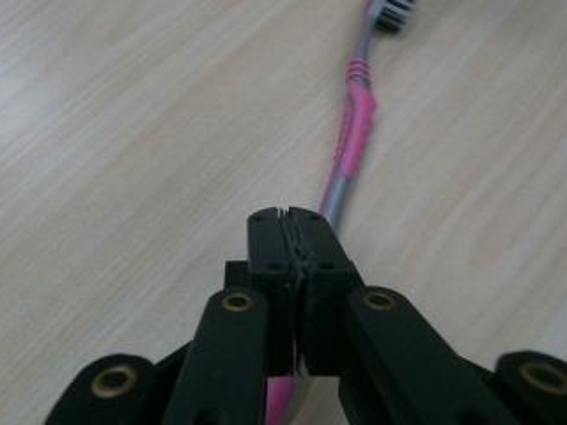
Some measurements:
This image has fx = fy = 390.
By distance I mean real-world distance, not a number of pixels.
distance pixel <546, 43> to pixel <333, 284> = 0.145 metres
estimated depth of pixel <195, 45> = 0.172 metres
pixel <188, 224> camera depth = 0.134 metres
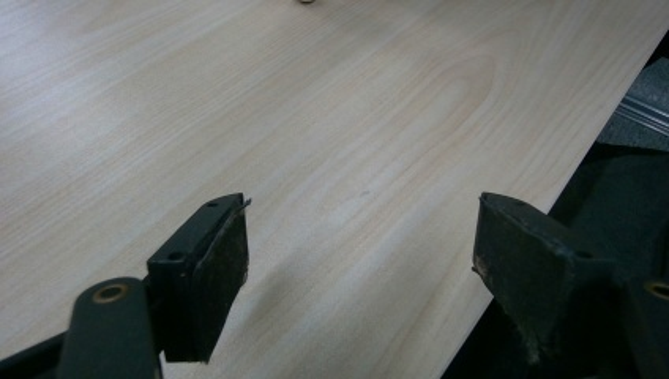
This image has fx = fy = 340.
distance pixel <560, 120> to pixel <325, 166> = 0.113 metres
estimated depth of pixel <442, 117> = 0.160 metres
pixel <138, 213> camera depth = 0.133 metres
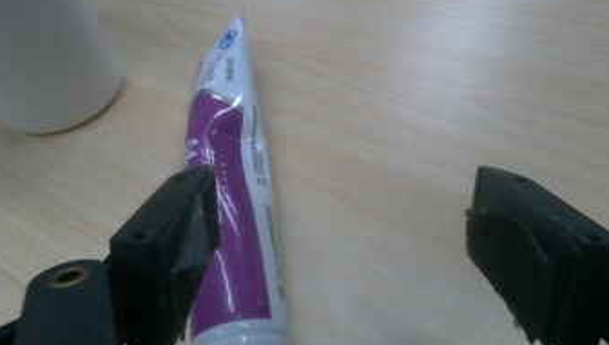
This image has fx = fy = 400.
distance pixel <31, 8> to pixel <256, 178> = 0.123 metres
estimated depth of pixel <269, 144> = 0.200 metres
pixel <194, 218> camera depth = 0.081 metres
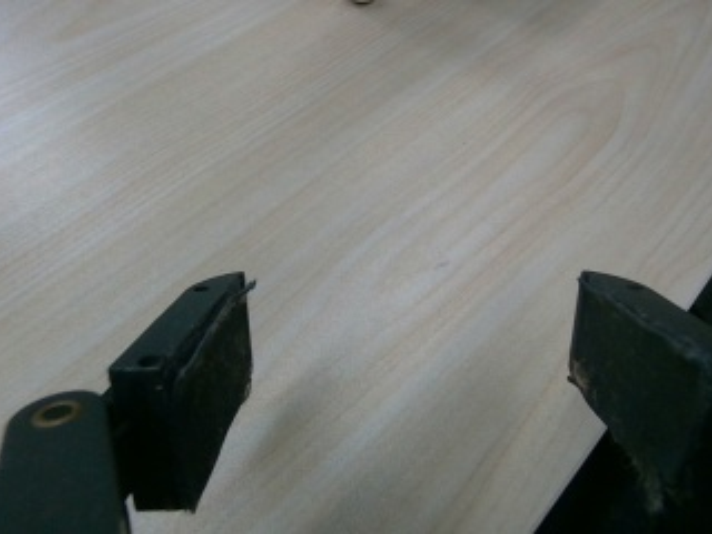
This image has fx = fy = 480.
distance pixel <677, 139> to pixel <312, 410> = 0.155 metres
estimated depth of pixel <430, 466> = 0.113 metres
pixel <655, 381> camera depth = 0.072 metres
